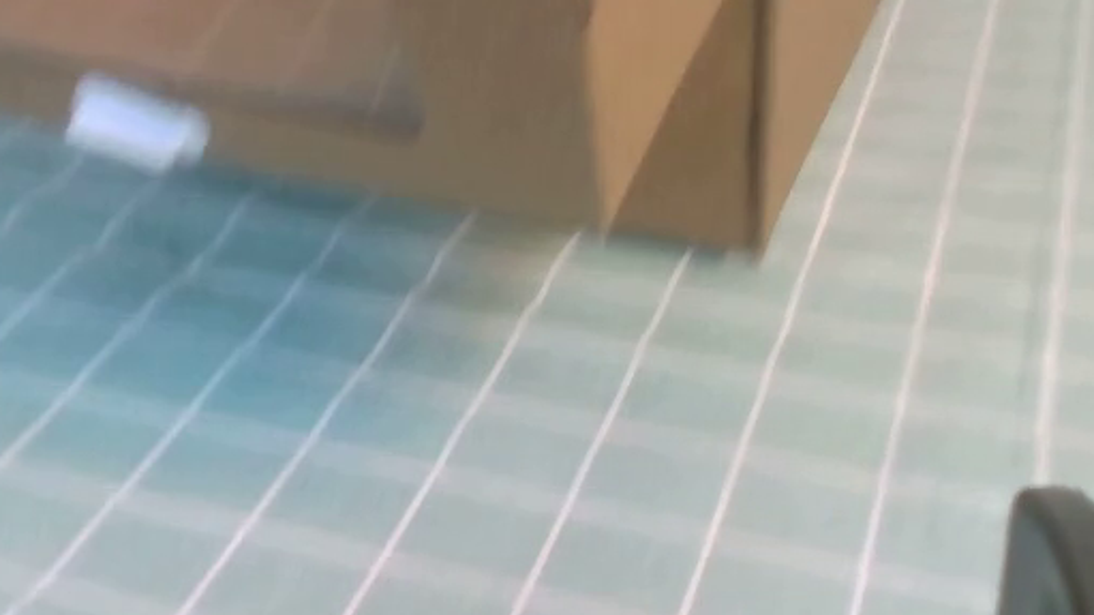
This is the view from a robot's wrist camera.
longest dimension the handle The maximum extent of the handle is roughly 3.7 centimetres.
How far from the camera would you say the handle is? From the viewpoint of this photo, the handle is 34.3 centimetres away.
